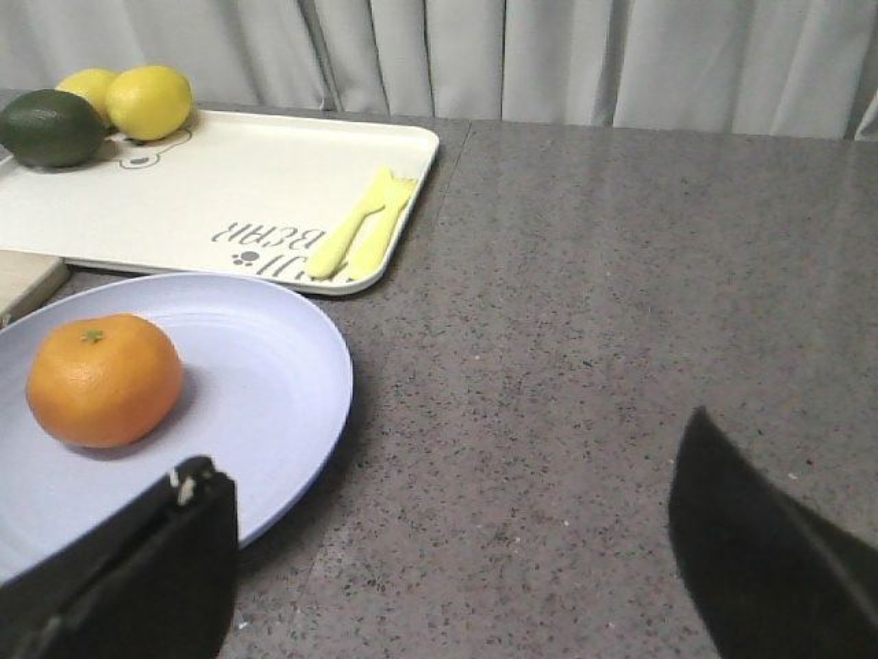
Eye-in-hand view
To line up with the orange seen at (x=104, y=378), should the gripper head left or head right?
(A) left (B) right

A

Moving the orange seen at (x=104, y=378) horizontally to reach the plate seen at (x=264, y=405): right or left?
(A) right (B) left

A

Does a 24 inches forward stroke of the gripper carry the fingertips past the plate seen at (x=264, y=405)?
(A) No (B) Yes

B

